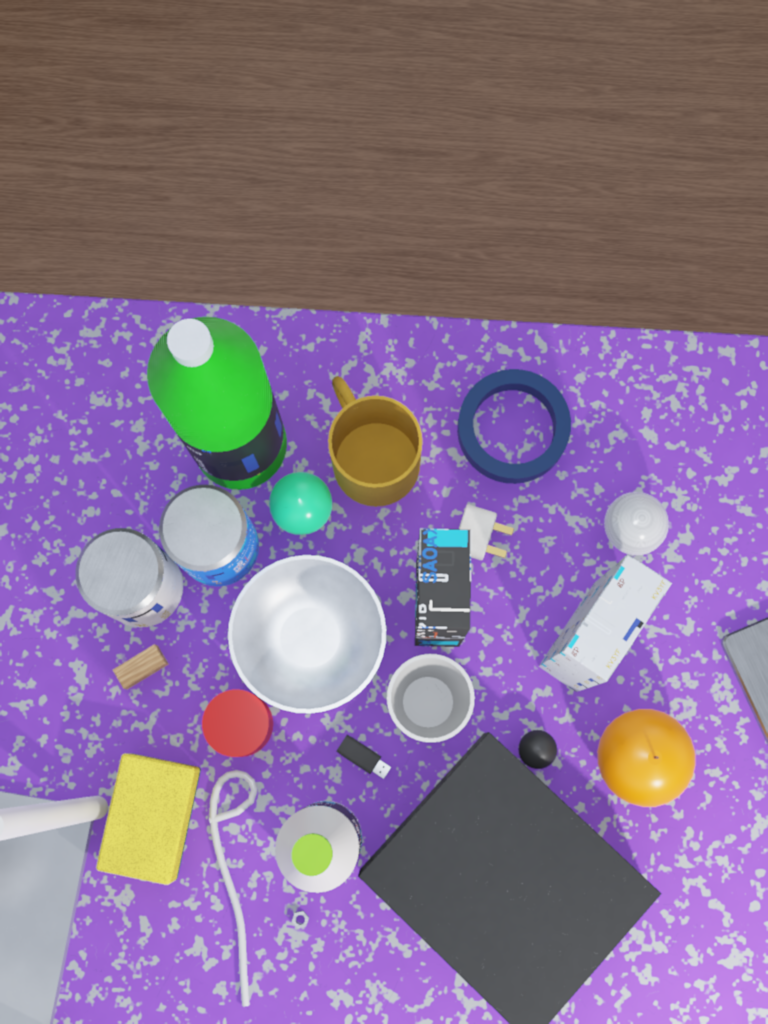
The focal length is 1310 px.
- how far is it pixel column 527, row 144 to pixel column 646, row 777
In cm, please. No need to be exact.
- 136 cm
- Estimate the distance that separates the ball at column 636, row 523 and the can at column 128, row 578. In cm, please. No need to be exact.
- 44 cm
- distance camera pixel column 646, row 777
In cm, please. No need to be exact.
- 109 cm
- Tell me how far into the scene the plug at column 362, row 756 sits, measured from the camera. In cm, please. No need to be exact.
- 116 cm
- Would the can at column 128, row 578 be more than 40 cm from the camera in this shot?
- yes
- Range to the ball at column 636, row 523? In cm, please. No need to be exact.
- 115 cm
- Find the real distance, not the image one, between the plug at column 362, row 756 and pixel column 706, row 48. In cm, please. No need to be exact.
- 154 cm
